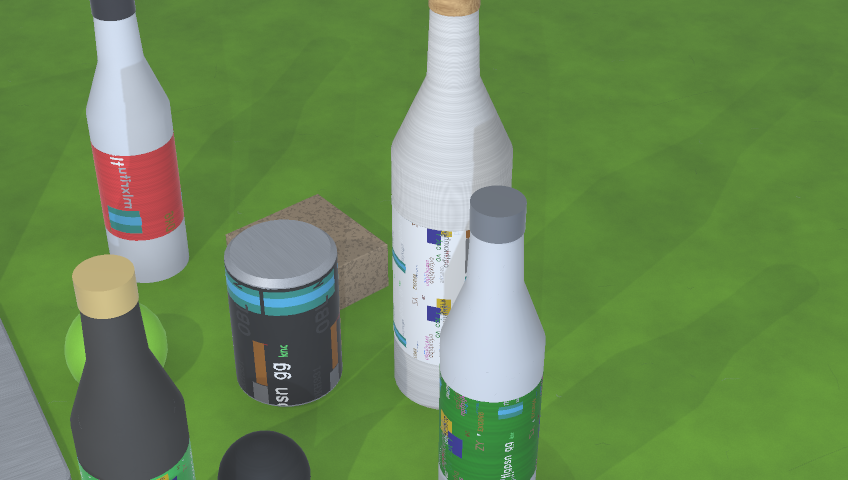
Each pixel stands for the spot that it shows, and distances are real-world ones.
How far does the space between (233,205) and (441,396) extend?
392mm

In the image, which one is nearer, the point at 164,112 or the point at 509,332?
the point at 509,332

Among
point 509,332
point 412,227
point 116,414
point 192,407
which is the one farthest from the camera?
point 192,407

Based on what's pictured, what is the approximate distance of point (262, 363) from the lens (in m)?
0.886

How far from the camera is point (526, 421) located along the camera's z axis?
0.767 m

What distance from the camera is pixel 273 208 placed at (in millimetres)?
1105

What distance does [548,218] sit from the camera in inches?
43.05

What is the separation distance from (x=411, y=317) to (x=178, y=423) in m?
0.216

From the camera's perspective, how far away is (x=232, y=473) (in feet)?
2.616

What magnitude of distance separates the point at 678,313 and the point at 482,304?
0.313m

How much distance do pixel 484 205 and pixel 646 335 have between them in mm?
315

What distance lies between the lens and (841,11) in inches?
55.14

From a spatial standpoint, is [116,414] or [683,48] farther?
[683,48]

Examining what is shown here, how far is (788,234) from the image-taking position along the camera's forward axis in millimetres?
1076

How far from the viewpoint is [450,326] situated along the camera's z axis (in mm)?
745

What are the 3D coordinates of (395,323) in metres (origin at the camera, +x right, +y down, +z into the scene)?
(-0.019, 0.056, 0.899)

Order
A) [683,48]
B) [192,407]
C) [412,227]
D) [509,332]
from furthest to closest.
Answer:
1. [683,48]
2. [192,407]
3. [412,227]
4. [509,332]

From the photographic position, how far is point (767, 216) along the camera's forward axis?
1.096 m

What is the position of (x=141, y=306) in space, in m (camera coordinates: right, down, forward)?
(-0.192, 0.045, 0.909)

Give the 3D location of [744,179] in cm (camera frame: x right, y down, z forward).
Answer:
(27.4, -5.2, 114.1)

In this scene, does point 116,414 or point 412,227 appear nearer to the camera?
point 116,414

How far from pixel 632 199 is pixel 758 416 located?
0.874 ft

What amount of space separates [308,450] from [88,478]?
20.0cm
